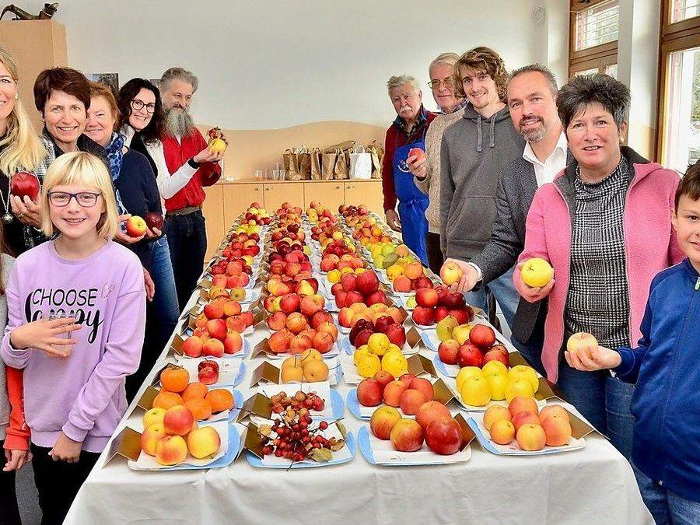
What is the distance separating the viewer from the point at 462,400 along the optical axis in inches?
65.9

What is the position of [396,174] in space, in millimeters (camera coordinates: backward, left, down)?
(-4988, -330, -628)

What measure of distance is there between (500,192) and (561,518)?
4.05 ft

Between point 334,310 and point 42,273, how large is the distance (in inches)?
40.5

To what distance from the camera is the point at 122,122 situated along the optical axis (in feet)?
11.3

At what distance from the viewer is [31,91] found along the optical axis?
673 cm

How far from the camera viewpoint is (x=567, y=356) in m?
1.62

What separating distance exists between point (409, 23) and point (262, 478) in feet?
22.2

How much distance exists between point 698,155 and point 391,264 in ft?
9.48

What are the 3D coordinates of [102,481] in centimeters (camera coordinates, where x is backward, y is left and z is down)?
(-136, 48, 43)

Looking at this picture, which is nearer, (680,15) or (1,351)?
(1,351)

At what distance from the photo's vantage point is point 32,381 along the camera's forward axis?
178cm

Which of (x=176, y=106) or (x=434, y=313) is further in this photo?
(x=176, y=106)

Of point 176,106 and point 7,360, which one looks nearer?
point 7,360

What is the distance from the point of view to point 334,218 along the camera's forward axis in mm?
4831

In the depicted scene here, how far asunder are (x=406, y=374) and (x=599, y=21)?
18.3 feet

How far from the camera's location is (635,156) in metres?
1.96

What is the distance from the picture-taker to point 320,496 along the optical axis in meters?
1.39

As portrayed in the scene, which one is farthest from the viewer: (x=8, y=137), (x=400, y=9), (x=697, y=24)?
(x=400, y=9)

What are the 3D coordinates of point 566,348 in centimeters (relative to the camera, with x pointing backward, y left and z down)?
(-201, -62, 25)

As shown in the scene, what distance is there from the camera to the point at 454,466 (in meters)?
1.41

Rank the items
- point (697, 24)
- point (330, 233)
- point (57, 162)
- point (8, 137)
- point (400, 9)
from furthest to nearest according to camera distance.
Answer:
point (400, 9) > point (697, 24) > point (330, 233) > point (8, 137) > point (57, 162)

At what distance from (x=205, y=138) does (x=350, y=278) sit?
5.35 metres
